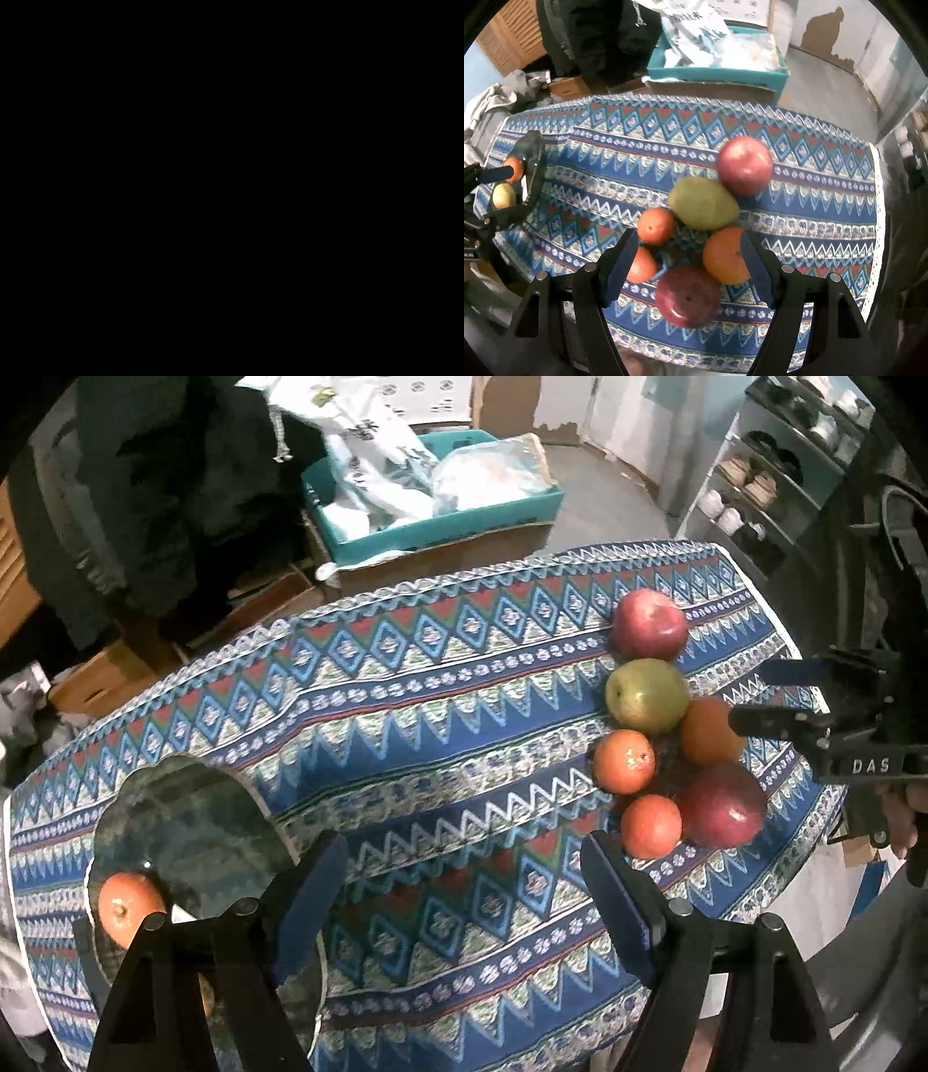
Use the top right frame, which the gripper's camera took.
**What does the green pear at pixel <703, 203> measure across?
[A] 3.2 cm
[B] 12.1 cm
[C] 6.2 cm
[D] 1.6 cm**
[C] 6.2 cm

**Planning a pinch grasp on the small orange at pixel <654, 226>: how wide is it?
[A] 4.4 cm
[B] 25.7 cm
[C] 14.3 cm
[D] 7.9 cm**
[A] 4.4 cm

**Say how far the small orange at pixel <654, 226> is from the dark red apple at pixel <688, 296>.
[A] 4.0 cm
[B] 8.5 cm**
[B] 8.5 cm

